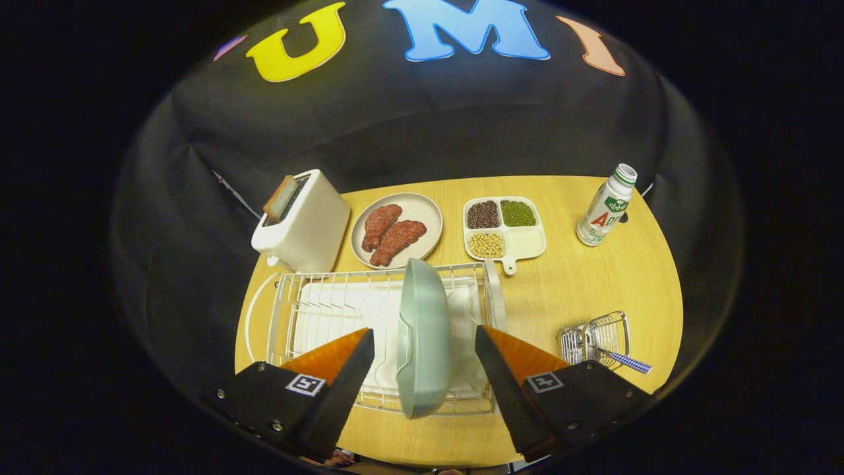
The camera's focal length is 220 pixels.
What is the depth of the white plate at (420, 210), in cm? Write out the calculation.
Physical size ≈ 20.8 cm
Edges: (352, 249), (440, 213)
Size in the image = sqrt((440 - 352)^2 + (249 - 213)^2) = 95 px
Depth = focal length * physical size / size in the image = 220 * 20.8 / 95 = 48.2 cm
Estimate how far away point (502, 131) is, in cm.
46.2
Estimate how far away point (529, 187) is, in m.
0.47
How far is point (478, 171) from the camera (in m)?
0.59
